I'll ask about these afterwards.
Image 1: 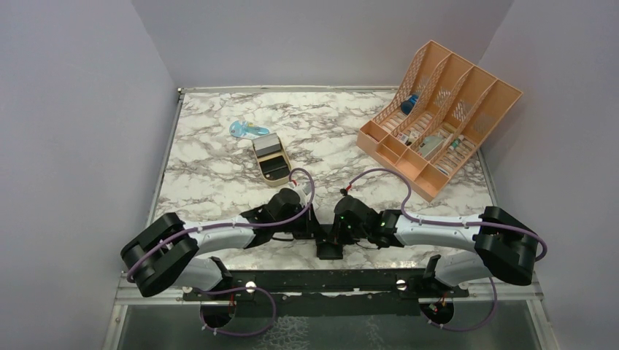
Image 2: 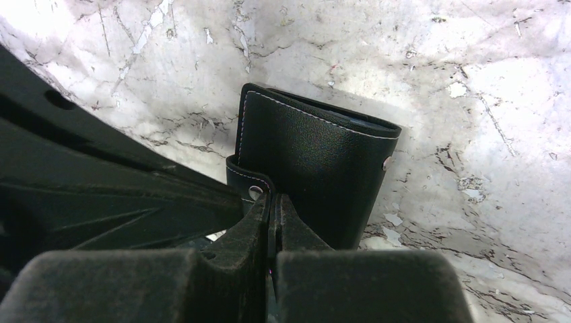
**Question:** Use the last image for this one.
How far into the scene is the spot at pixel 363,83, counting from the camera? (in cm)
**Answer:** 13.0 centimeters

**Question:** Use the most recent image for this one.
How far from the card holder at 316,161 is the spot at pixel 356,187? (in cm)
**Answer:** 2.1 centimeters

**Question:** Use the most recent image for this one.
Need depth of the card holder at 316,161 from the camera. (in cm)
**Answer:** 13.5 centimeters

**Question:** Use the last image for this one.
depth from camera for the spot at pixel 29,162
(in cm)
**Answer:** 8.3 centimeters

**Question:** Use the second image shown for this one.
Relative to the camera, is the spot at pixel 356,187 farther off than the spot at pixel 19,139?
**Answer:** yep

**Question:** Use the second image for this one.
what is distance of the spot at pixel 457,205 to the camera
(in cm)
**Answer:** 12.9 centimeters

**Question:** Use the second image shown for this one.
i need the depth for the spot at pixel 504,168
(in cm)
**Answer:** 11.5 centimeters

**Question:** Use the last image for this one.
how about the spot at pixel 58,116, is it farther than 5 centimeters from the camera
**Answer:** yep

